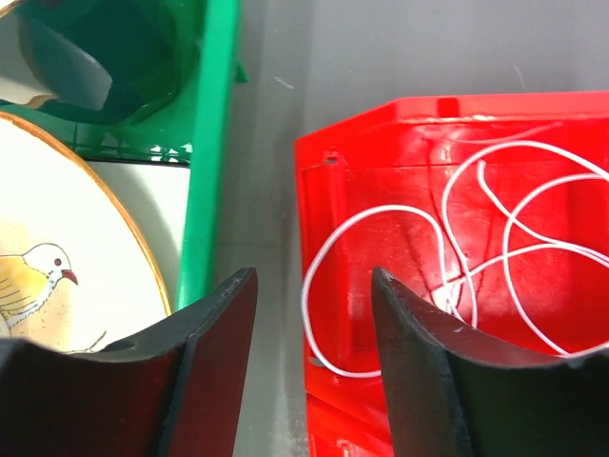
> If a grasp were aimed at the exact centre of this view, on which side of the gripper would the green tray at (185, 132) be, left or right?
left
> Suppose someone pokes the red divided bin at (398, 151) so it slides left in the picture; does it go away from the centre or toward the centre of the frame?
toward the centre
